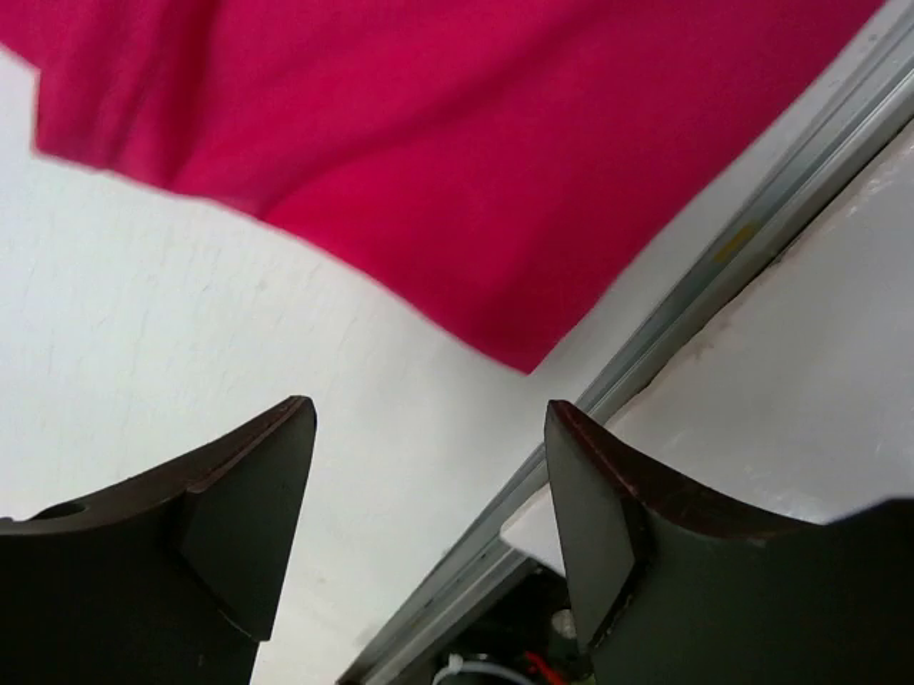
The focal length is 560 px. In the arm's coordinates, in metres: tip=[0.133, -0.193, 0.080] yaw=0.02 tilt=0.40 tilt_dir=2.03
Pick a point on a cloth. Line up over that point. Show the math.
Cloth: pixel (471, 143)
Where the gripper would land: (464, 309)
Gap right in the image ≈ 0.003 m
Gap up in the image ≈ 0.057 m
Image right, in the arm's axes = (cos(yaw), sin(yaw)) = (cos(0.02), sin(0.02)) = (1.000, 0.020)
Image up, in the arm's axes = (-sin(yaw), cos(yaw)) = (-0.020, 1.000)
Move = gap right × image right + gap up × image up = 0.003 × (1.000, 0.020) + 0.057 × (-0.020, 1.000) = (0.002, 0.057) m
Goal = tip + move = (0.133, -0.193) + (0.002, 0.057) = (0.135, -0.136) m
Distance to move = √(0.002² + 0.057²) = 0.057 m
Lined up already (within 0.02 m)? 0.057 ≥ 0.02, so no
